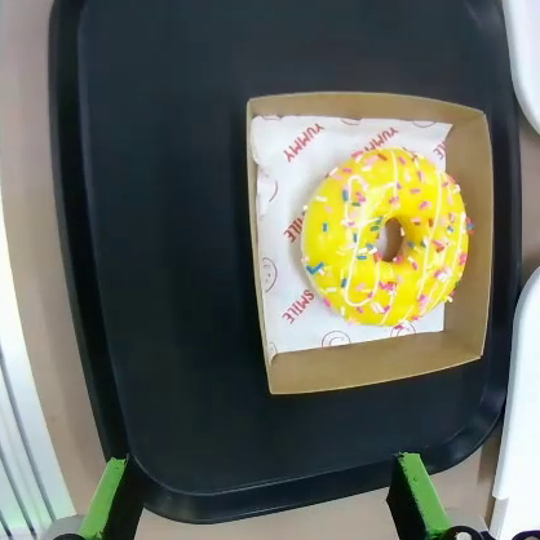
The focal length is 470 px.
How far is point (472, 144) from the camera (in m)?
0.240
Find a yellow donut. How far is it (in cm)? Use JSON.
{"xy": [388, 184], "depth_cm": 22.0}
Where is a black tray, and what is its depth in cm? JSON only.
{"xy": [155, 78], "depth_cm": 21.0}
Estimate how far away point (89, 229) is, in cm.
22.1
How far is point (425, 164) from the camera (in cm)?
22.6
